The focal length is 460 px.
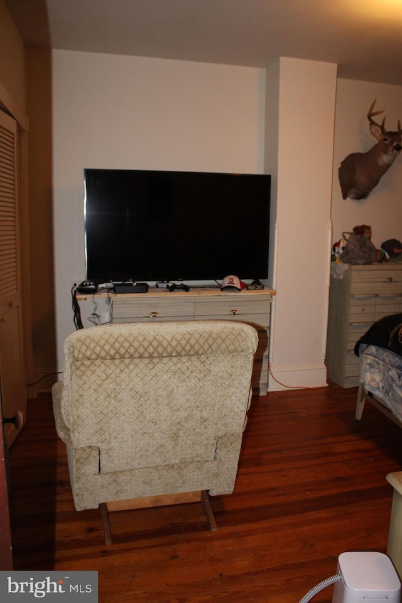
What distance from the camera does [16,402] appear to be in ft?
9.50

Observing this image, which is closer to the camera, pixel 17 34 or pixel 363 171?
pixel 17 34

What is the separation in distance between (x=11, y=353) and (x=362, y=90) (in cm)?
368

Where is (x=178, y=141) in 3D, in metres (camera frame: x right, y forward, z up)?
(-0.18, 3.72, 1.30)

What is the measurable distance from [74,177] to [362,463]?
9.39 ft

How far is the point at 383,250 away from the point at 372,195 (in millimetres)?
550

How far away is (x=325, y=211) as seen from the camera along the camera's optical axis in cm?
376

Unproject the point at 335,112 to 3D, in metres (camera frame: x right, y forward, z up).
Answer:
(1.16, 3.95, 1.63)

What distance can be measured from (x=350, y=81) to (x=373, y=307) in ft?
6.65

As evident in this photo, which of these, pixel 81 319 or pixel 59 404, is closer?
pixel 59 404

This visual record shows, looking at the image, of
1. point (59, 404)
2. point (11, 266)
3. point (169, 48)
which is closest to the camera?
point (59, 404)

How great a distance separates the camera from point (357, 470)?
2578 millimetres

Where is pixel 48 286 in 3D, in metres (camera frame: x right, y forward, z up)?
(-1.22, 3.65, 0.12)

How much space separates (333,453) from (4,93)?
2793 mm

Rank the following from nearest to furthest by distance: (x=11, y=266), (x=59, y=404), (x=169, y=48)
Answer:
1. (x=59, y=404)
2. (x=11, y=266)
3. (x=169, y=48)

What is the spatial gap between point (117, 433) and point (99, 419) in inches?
3.8

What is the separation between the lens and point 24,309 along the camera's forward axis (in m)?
3.30

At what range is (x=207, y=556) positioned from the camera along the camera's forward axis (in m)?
1.88

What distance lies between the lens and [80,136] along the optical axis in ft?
11.6

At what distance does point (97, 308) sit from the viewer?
12.3ft

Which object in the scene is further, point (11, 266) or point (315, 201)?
point (315, 201)

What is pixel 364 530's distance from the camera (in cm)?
207

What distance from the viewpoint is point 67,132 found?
352 cm
